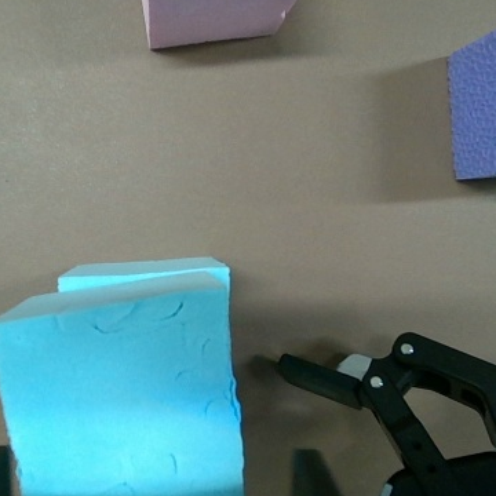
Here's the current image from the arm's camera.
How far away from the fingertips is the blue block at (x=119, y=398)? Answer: approximately 1.9 in
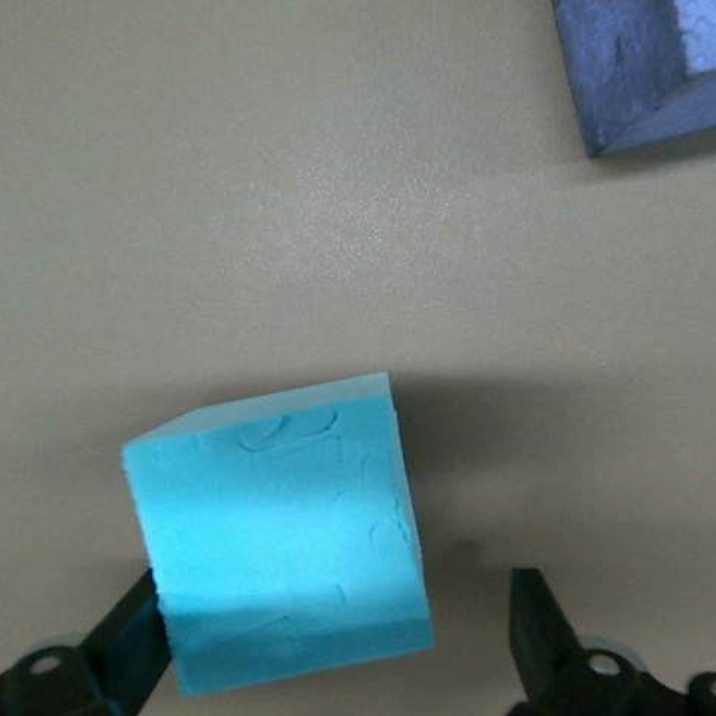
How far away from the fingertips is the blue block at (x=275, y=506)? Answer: approximately 2.0 in
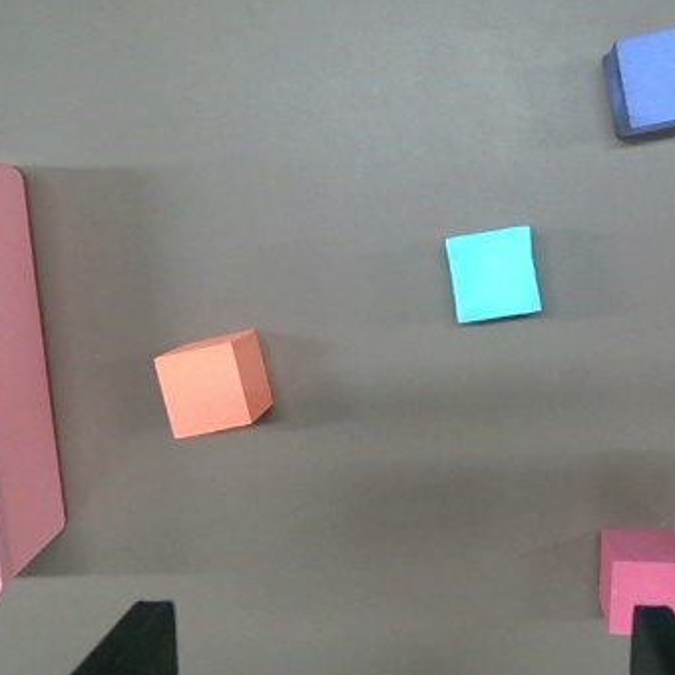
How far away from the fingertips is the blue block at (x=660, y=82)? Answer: approximately 17.3 in
